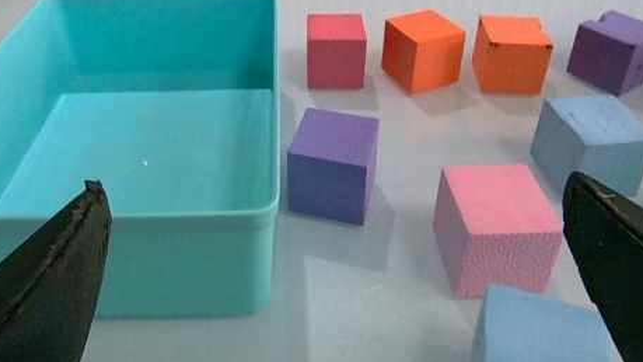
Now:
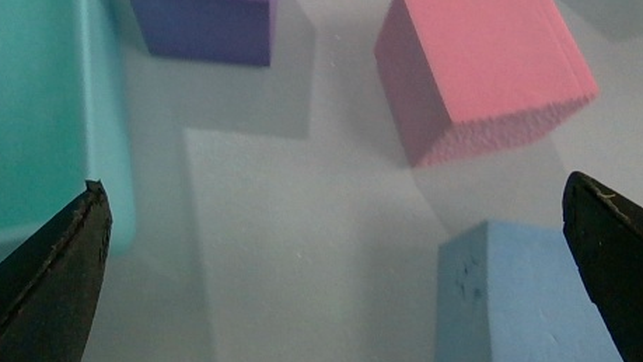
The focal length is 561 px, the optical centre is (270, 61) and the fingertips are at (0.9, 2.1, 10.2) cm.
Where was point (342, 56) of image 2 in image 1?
[412, 228]
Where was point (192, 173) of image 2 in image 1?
[307, 281]
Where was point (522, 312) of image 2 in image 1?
[506, 329]
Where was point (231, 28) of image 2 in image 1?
[343, 189]
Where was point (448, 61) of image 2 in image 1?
[469, 203]
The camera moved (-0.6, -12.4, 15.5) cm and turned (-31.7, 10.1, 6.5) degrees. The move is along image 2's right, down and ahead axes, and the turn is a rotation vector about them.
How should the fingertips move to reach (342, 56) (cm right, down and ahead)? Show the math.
Same point in image 1: (412, 228)
Lens distortion: small
With the camera's turn undone = (412, 228) rotated by (31.7, -10.1, -6.5) degrees = (308, -102)
Parallax in y = -102 - 56 = -158 px
Pixels from centre = -102 - 61 = -163 px
Depth = (focal length * move down - pixels from centre * move ahead) / parallax = (561 * (-12.4) - (-163) * 15.5) / (-158) = (-6956.4 - (-2526.5)) / (-158) = -4429.9 / (-158) = 28.0 cm
Right of the camera = (x - centre x) * depth / focal length = (342 - 270) * 28.0 / 561 = 3.6 cm
Down from the camera = (y - centre y) * depth / focal length = (56 - 61) * 28.0 / 561 = -0.2 cm
Offset = (right, down, depth) - fingertips = (3.6, -0.2, 28.0) - (0.9, 2.1, 10.2) = (2.7, -2.3, 17.8) cm
Between the fingers? no
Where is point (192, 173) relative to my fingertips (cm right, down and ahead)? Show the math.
Same point in image 1: (307, 281)
Lens distortion: small
With the camera's turn undone = (307, 281) rotated by (31.7, -10.1, -6.5) degrees = (212, -40)
Parallax in y = -40 - 173 = -213 px
Pixels from centre = -40 - 61 = -101 px
Depth = (focal length * move down - pixels from centre * move ahead) / parallax = (561 * (-12.4) - (-101) * 15.5) / (-213) = (-6956.4 - (-1565.5)) / (-213) = -5390.9 / (-213) = 25.3 cm
Right of the camera = (x - centre x) * depth / focal length = (192 - 270) * 25.3 / 561 = -3.5 cm
Down from the camera = (y - centre y) * depth / focal length = (173 - 61) * 25.3 / 561 = 5.1 cm
Offset = (right, down, depth) - fingertips = (-3.5, 5.1, 25.3) - (0.9, 2.1, 10.2) = (-4.4, 3.0, 15.1) cm
Between the fingers? no
